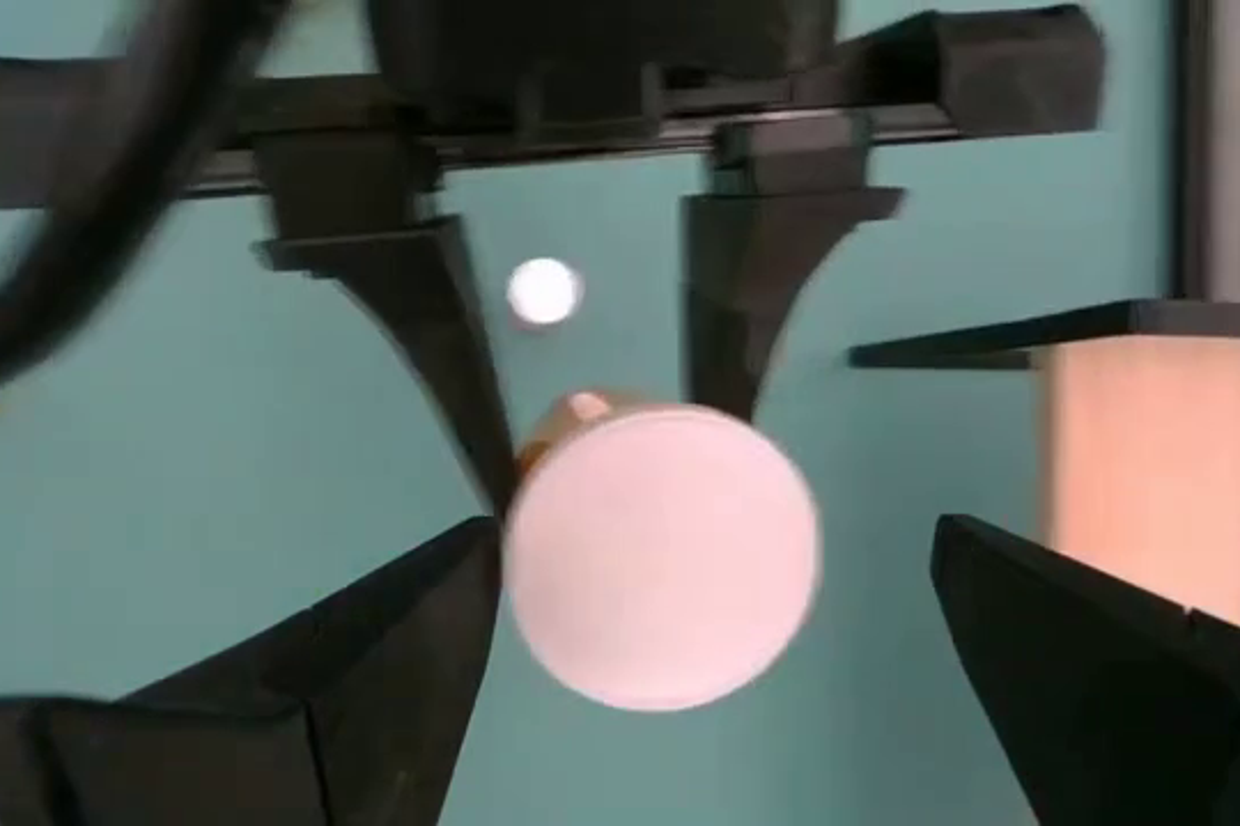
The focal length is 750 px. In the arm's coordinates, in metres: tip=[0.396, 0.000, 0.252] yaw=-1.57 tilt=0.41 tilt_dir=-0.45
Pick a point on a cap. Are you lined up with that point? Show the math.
Cap: at (662, 558)
Where the gripper would land: (686, 526)
Gap right in the picture ≈ -0.004 m
Gap up in the picture ≈ -0.005 m
Picture right, in the arm's axes = (cos(yaw), sin(yaw)) = (cos(-1.57), sin(-1.57)) = (0.001, -1.000)
Picture up, in the arm's axes = (-sin(yaw), cos(yaw)) = (1.000, 0.001)
Move = gap right * picture right + gap up * picture up = -0.004 * (0.001, -1.000) + (-0.005) * (1.000, 0.001) = (-0.005, 0.004) m
Target = tip + move = (0.396, 0.000) + (-0.005, 0.004) = (0.391, 0.004) m
Distance to move = sqrt((-0.005)^2 + 0.004^2) = 0.006 m
Lined up (within 0.02 m)? 0.006 < 0.02, so yes
